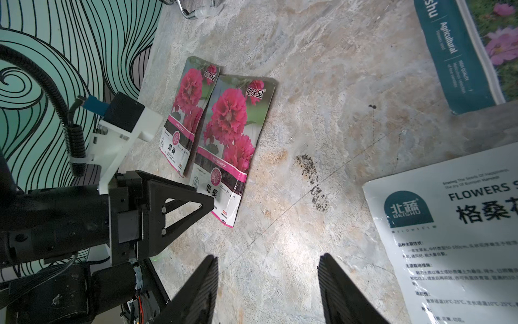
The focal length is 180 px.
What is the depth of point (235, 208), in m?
0.226
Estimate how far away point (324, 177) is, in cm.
17.0
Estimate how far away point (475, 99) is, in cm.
12.0
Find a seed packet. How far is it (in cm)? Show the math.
Position in the image: (200, 73)
Opposite edges: (169, 162), (204, 60)
Apparent size = √((204 − 169)² + (162 − 60)²) = 108 px
True size ≈ 17.3 cm
Depth = focal length × true size / apparent size = 180 × 17.3 / 108 = 28.8 cm
